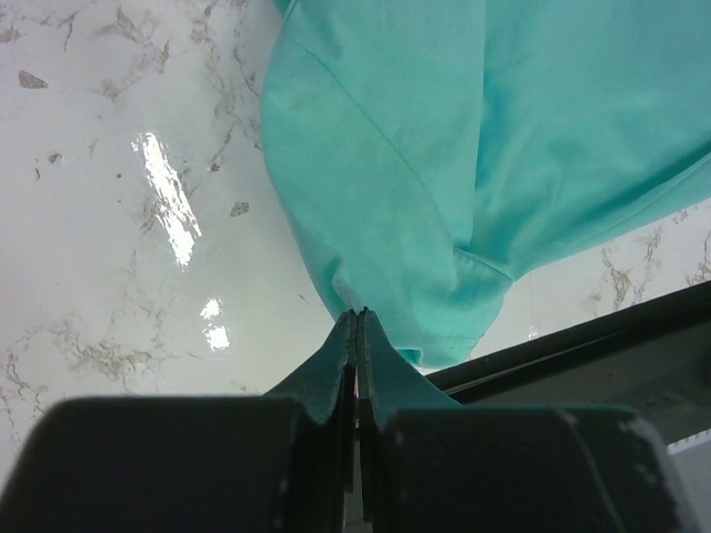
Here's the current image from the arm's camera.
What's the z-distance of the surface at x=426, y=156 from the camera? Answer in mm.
232
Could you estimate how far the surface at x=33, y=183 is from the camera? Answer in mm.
203
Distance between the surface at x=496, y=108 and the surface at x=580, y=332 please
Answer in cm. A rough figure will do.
18
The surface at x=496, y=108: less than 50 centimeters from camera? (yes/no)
yes
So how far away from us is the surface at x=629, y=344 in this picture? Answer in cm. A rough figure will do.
33
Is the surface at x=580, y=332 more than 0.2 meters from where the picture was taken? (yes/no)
yes
